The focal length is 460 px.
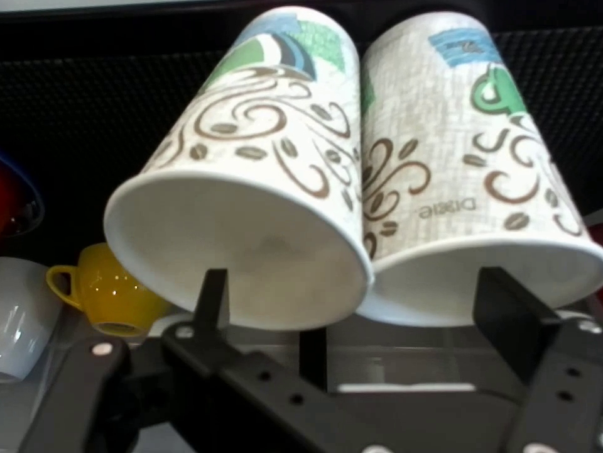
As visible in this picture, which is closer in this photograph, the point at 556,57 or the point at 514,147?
the point at 514,147

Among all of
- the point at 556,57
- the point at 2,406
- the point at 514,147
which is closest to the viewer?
the point at 514,147

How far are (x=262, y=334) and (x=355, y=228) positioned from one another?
0.34m

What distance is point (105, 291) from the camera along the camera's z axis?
375mm

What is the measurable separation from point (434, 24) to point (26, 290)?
392 millimetres

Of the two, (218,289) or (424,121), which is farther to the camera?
(424,121)

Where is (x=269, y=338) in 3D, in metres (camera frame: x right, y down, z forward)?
(-0.032, 0.110, 0.452)

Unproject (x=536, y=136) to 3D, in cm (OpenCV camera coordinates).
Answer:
(8.2, -3.1, 16.9)

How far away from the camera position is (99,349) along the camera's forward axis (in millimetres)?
103

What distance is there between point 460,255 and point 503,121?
52 millimetres

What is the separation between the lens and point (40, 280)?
406mm

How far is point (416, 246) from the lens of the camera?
0.14 meters

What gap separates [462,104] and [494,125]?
13 millimetres

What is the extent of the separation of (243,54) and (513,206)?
0.10 meters

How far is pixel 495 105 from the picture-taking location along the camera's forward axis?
0.546ft

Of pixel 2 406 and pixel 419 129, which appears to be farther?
pixel 2 406

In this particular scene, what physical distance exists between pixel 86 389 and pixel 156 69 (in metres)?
0.17

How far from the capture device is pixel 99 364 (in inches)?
3.85

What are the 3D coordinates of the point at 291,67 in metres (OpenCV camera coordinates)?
(-0.004, -0.055, 0.160)

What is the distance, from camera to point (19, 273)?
0.40 metres

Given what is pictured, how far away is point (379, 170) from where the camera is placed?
171mm

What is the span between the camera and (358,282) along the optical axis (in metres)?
0.14

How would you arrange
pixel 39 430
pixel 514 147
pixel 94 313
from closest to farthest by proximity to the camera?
1. pixel 39 430
2. pixel 514 147
3. pixel 94 313
